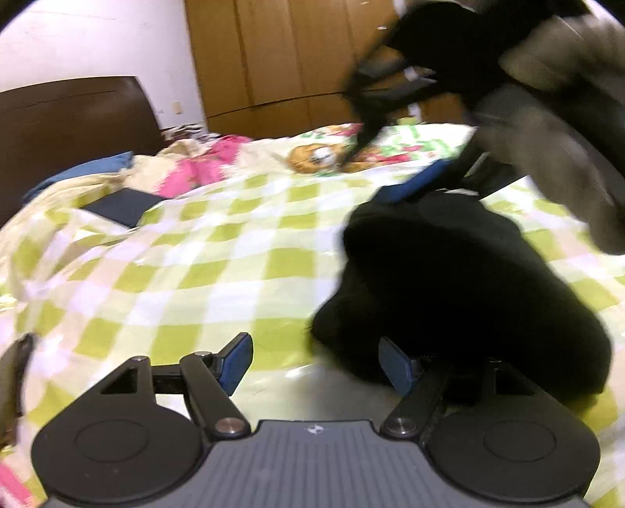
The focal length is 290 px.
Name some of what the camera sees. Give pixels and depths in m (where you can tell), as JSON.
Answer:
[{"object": "bed", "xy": [203, 274], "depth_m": 0.337}, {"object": "black pants", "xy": [461, 289]}]

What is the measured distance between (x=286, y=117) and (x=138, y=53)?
125.7cm

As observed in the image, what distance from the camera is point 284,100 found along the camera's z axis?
198.5 centimetres

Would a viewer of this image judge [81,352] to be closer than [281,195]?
Yes

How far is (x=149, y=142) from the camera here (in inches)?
44.60

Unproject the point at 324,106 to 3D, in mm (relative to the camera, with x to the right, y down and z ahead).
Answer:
(75, -1285, 2006)

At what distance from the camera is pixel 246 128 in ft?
6.951

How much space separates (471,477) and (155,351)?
0.913 ft

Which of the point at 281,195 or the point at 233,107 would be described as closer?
the point at 281,195

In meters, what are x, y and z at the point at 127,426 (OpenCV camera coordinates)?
(-0.045, 0.037, 0.052)

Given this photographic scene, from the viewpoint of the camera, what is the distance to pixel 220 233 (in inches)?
16.81

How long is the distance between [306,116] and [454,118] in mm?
1536

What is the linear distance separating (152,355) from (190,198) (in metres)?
0.424

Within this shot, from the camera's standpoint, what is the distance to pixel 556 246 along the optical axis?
11.27 inches

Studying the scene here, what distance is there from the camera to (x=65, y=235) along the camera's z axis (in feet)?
1.266

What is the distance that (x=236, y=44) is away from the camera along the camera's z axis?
1719 millimetres

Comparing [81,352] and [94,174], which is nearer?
[81,352]

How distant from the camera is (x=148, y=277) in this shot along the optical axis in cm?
34.8
